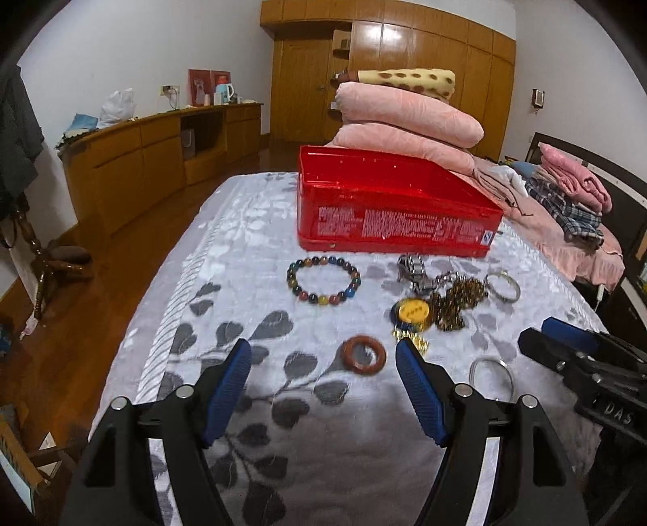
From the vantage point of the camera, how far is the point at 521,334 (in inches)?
4.71

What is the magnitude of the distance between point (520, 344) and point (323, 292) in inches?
6.13

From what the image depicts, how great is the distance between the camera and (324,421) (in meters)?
0.120

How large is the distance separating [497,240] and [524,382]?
0.852 ft

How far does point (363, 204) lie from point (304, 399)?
0.170m

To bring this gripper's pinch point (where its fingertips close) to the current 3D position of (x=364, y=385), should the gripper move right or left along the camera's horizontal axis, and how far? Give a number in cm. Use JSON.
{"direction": "right", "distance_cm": 2.5}

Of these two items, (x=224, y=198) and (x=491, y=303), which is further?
(x=224, y=198)

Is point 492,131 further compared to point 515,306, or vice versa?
point 492,131

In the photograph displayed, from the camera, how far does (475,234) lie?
0.828ft

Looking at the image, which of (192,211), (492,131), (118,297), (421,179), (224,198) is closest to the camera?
(224,198)

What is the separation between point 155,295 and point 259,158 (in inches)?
104.67

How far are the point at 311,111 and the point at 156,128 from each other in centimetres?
281.5

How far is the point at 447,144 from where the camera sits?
2.864ft

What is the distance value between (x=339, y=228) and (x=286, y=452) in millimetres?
192

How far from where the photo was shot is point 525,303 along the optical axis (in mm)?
211

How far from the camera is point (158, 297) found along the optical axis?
0.179m

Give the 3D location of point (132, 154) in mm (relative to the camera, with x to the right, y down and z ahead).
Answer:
(-1119, -706, 998)

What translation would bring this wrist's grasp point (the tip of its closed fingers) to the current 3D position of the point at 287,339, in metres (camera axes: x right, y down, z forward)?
(-0.024, 0.008, 0.033)

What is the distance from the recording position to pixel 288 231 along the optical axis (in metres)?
0.277

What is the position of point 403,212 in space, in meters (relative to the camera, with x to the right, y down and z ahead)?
(0.078, -0.062, 0.228)

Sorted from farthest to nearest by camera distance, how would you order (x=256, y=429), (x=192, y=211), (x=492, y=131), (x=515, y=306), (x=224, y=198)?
1. (x=492, y=131)
2. (x=192, y=211)
3. (x=224, y=198)
4. (x=515, y=306)
5. (x=256, y=429)

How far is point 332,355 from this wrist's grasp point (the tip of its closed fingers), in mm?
31

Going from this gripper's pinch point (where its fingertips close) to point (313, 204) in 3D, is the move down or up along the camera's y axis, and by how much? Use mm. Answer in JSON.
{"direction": "up", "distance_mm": 99}

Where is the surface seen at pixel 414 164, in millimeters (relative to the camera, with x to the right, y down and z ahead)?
(169, -207, 410)

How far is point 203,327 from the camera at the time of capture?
161 millimetres

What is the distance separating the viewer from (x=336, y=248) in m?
0.249

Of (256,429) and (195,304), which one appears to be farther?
(195,304)
